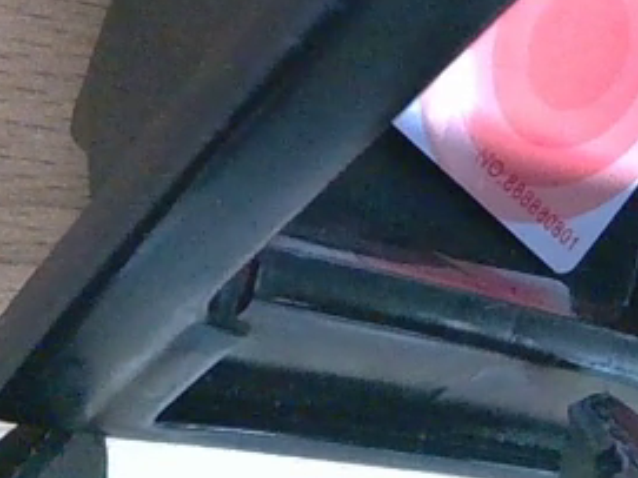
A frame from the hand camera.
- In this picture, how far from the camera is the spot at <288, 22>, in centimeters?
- About 5.0 centimeters.
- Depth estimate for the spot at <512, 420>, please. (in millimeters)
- Its depth is about 103 millimeters.
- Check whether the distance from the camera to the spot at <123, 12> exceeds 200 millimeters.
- No.
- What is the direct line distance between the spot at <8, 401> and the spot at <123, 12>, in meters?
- About 0.046 meters apart.
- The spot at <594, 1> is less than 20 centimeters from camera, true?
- Yes.
